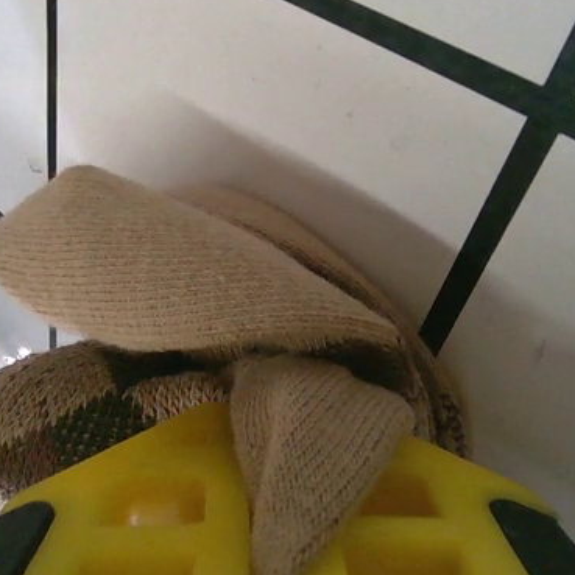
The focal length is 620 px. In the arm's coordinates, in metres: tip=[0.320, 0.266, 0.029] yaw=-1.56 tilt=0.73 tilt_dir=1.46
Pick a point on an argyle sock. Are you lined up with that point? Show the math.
Argyle sock: pixel (178, 281)
Going straight down, the gripper lands at: (346, 370)
Offset right in the image ≈ -0.007 m
Offset up in the image ≈ 0.028 m
Image right, in the arm's axes = (cos(yaw), sin(yaw)) = (cos(-1.56), sin(-1.56)) = (0.011, -1.000)
Image up, in the arm's axes = (-sin(yaw), cos(yaw)) = (1.000, 0.011)
Move = offset right · image right + offset up · image up = -0.007 · (0.011, -1.000) + 0.028 · (1.000, 0.011) = (0.028, 0.007) m
Target = tip + move = (0.320, 0.266) + (0.028, 0.007) = (0.348, 0.273) m
Length of the move = √(0.028² + 0.007²) = 0.029 m
Lined up (within 0.02 m)? 0.029 ≥ 0.02, so no
